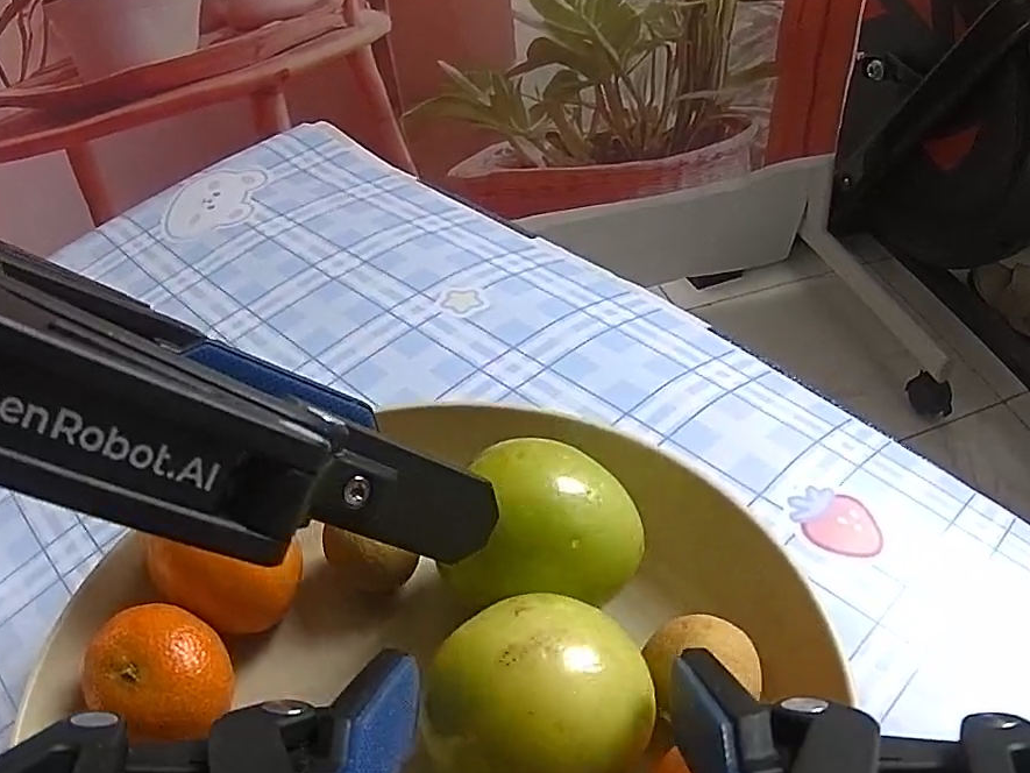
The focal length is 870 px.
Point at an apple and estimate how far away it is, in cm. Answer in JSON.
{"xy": [535, 692], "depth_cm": 12.7}
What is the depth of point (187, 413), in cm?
10.0
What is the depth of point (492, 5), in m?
0.711
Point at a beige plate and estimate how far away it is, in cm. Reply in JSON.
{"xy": [710, 560], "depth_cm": 20.3}
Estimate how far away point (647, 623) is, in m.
0.207
